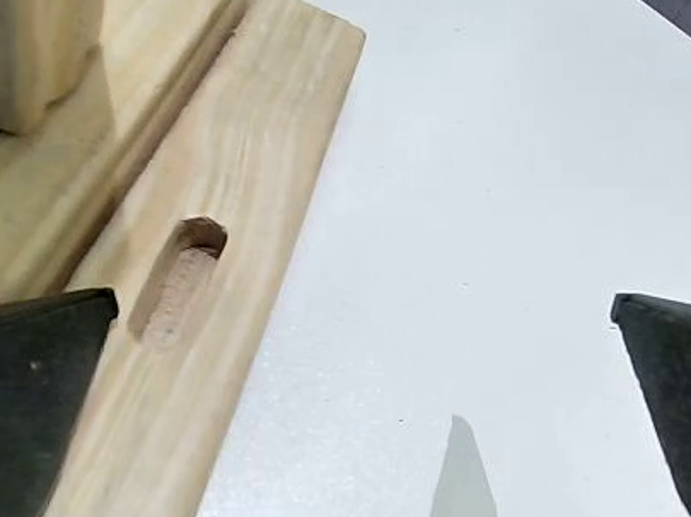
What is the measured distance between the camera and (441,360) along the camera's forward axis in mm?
141

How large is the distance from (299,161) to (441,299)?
2.26 inches

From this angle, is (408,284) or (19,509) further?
(408,284)

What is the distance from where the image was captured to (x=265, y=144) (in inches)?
5.37

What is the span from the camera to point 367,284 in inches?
5.77

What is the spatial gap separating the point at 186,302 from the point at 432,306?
0.07 meters

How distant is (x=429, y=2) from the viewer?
9.60 inches

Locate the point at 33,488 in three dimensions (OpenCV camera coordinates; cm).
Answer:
(-4.4, 3.3, 7.5)

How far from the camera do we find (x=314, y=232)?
151 millimetres

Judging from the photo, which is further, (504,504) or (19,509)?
(504,504)

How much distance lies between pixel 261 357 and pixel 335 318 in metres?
0.02

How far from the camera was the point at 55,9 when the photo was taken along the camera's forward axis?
0.10 meters

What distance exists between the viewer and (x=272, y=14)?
0.537 ft

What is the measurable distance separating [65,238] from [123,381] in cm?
3.2

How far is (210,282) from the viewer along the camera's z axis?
0.372ft

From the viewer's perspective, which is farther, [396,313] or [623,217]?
[623,217]

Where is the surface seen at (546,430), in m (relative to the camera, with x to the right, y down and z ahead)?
(0.055, 0.047, 0.139)

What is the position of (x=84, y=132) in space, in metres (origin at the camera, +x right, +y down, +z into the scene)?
(-0.057, -0.028, 0.118)

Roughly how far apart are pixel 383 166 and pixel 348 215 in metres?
0.03

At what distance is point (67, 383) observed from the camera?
8.3 cm

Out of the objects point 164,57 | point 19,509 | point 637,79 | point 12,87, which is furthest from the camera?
point 637,79

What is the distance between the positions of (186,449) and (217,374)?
0.01 meters

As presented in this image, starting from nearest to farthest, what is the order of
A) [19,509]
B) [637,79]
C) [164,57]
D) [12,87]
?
[19,509] → [12,87] → [164,57] → [637,79]
